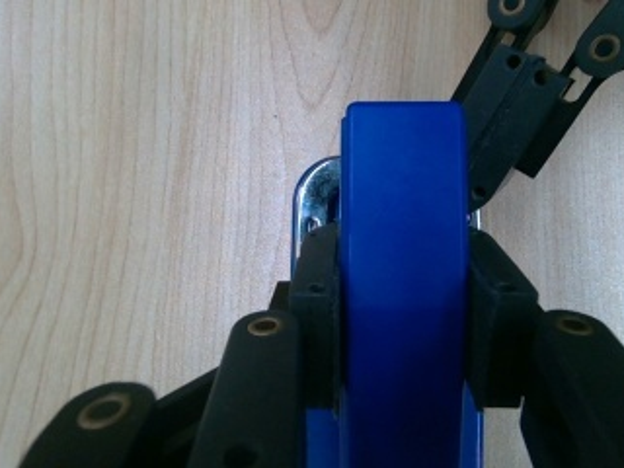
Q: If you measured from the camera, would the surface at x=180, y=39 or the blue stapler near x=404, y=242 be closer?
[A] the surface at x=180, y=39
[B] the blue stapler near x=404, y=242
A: [B] the blue stapler near x=404, y=242
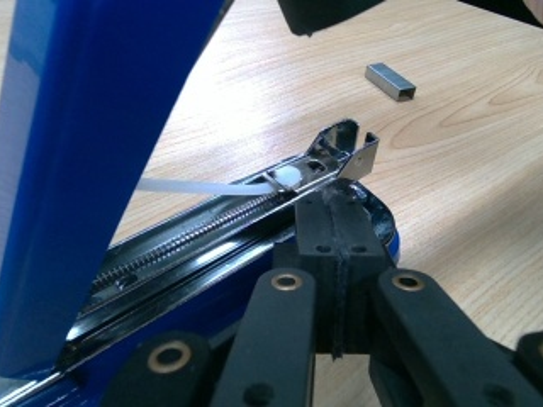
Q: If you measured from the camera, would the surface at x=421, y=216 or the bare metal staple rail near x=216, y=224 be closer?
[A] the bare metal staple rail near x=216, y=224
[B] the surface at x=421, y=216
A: [A] the bare metal staple rail near x=216, y=224
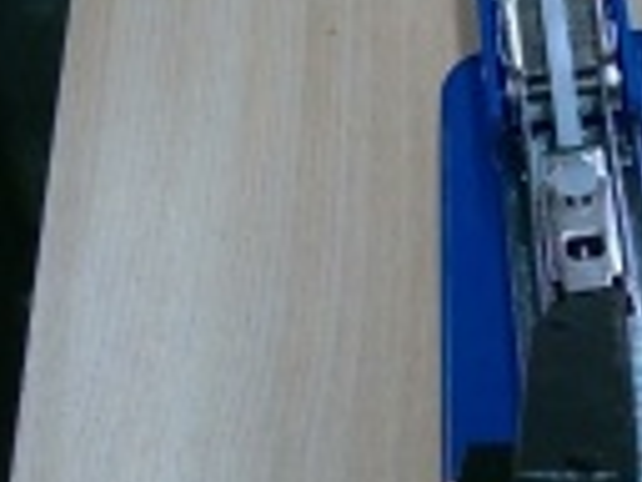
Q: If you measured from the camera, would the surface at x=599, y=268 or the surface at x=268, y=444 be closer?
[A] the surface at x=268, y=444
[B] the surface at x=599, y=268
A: [B] the surface at x=599, y=268
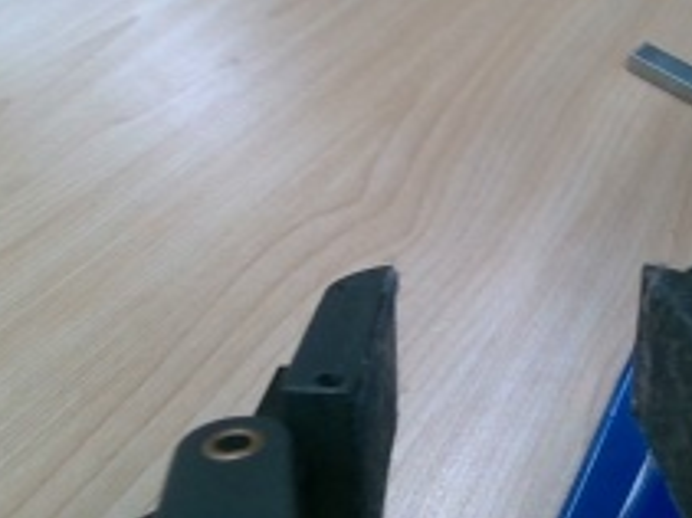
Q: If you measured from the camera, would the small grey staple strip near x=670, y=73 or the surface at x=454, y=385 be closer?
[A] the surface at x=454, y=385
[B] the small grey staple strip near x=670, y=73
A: [A] the surface at x=454, y=385
